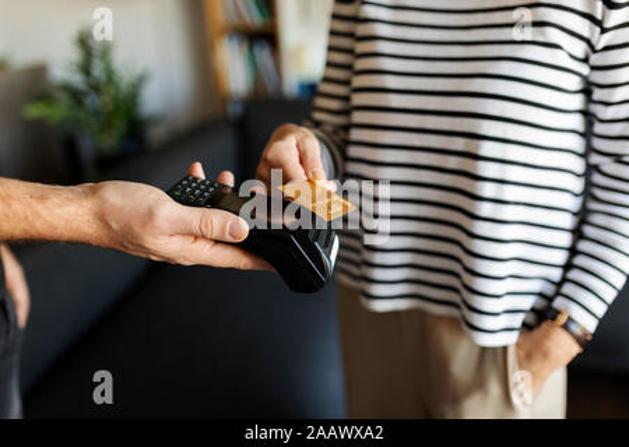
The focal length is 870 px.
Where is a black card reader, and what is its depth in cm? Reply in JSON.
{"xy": [271, 239], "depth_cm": 84.7}
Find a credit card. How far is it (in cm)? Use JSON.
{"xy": [317, 199], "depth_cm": 87.6}
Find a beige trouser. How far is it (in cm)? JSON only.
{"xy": [431, 369], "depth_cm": 103.9}
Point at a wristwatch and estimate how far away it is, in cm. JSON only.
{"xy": [568, 326], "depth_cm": 94.1}
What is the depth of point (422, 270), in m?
1.01
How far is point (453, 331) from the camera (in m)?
1.01
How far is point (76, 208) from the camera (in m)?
0.83
